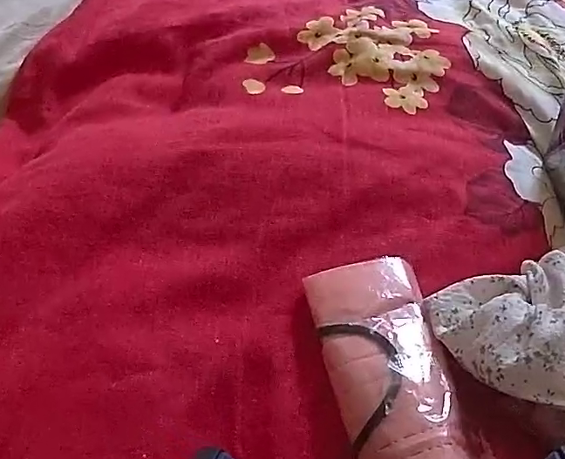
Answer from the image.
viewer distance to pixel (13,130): 28.7cm
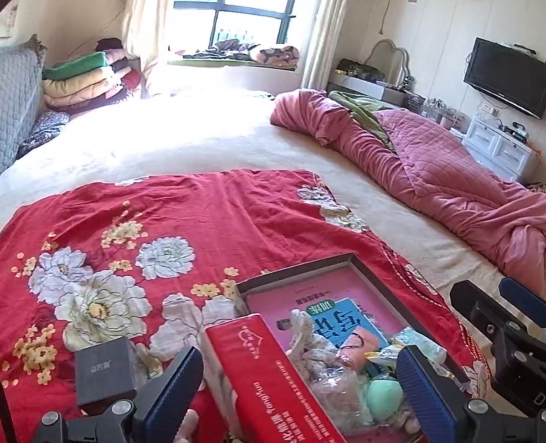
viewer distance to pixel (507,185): 86.6cm
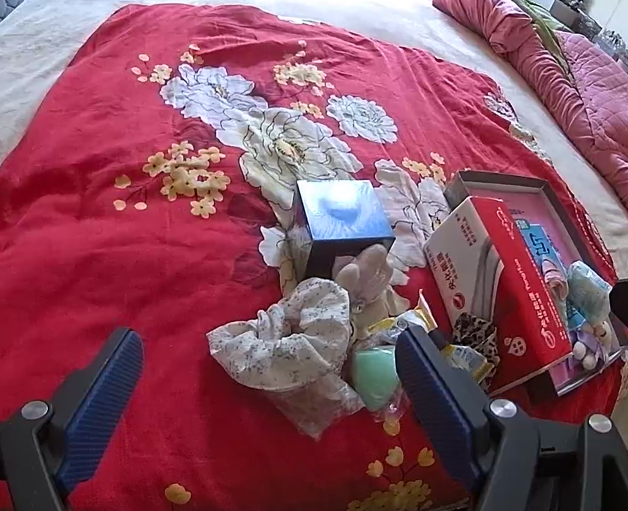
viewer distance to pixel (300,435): 26.4cm
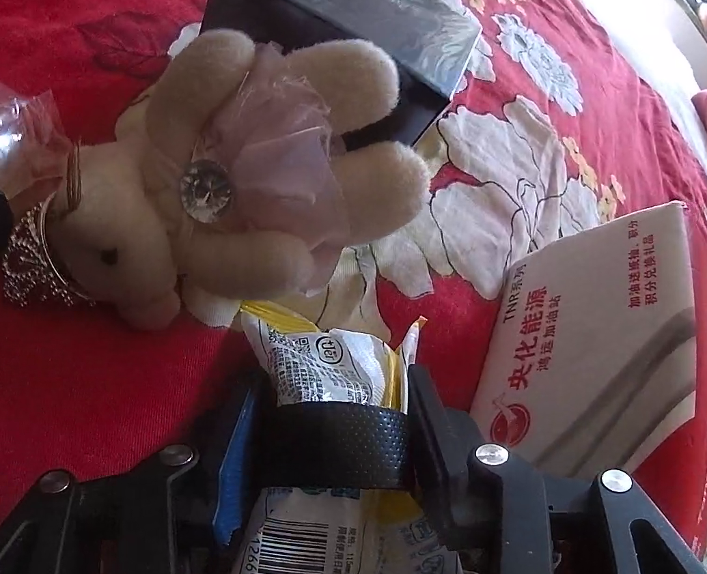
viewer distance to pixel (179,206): 9.7cm
